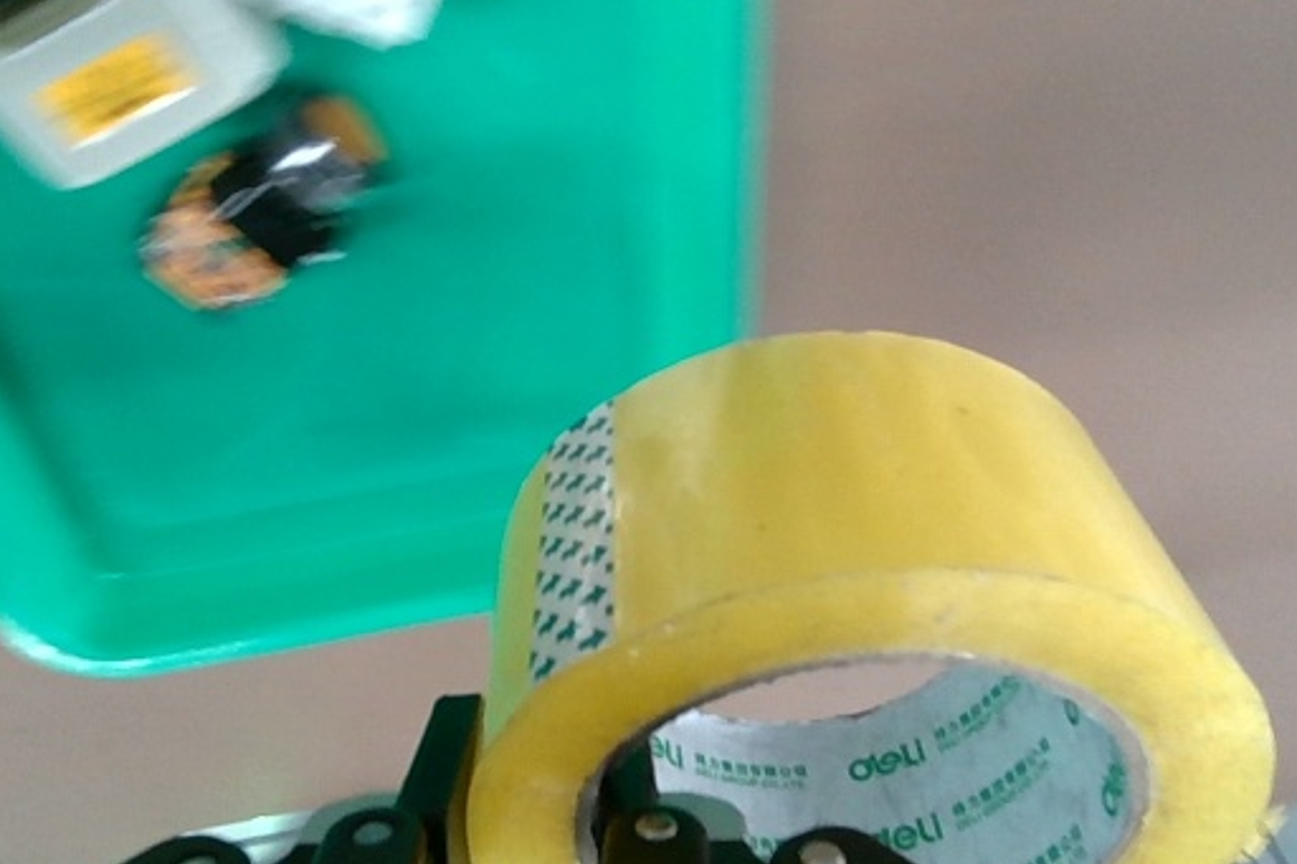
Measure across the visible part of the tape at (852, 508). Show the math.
True size ≈ 8.9 cm
Edges: (496, 654), (1225, 647)
Apparent size = √((1225 − 496)² + (654 − 647)²) = 729 px
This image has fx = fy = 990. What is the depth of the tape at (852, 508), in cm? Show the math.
Distance = focal length × true size / apparent size = 990 × 8.9 / 729 = 12.1 cm
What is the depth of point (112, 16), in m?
0.206
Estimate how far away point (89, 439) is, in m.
0.331
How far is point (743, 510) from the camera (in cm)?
11.9
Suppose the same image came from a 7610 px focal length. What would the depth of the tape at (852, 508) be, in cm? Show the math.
Distance = focal length × true size / apparent size = 7610 × 8.9 / 729 = 92.9 cm
